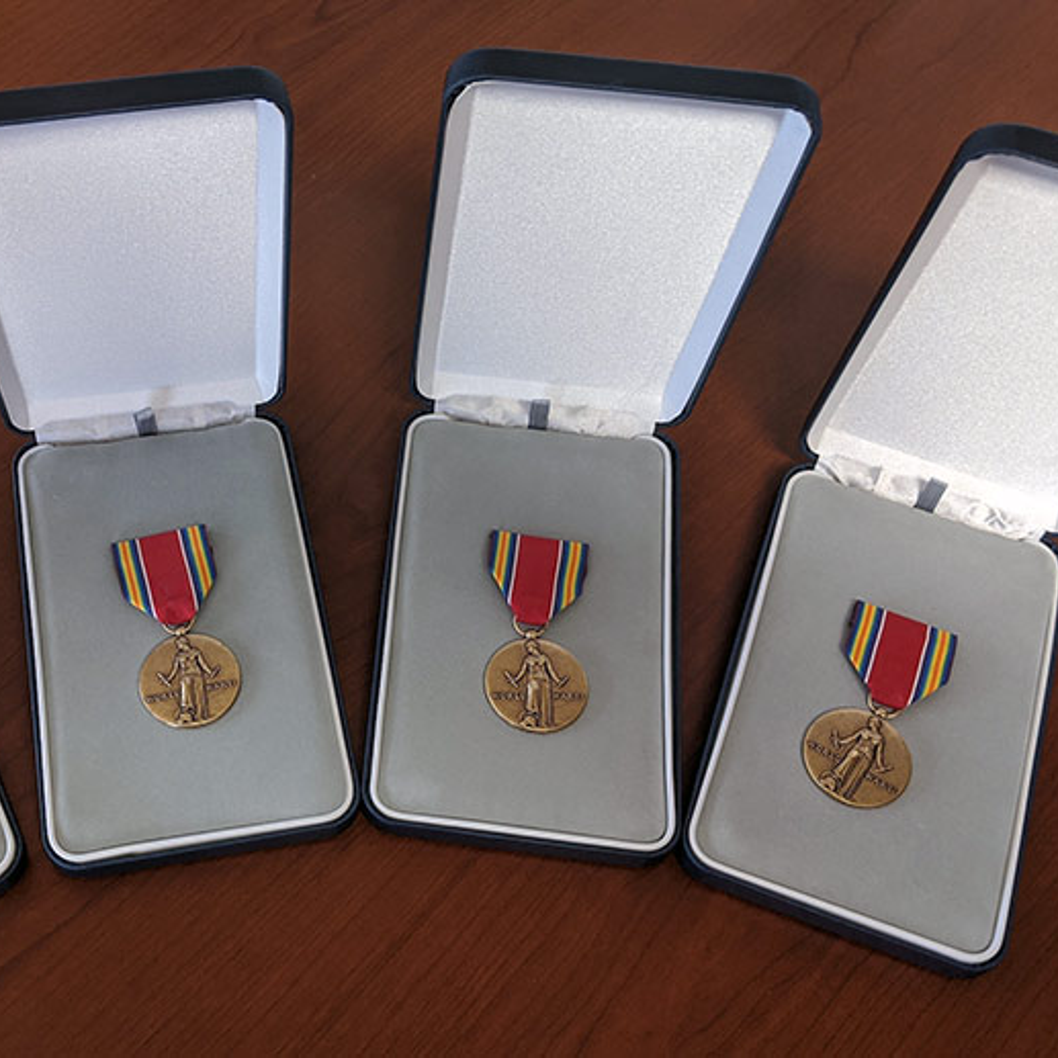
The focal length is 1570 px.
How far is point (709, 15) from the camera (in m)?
0.627
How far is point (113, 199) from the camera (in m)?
0.479
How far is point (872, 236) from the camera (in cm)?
58.2
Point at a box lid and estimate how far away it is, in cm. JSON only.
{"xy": [600, 228], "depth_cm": 50.3}
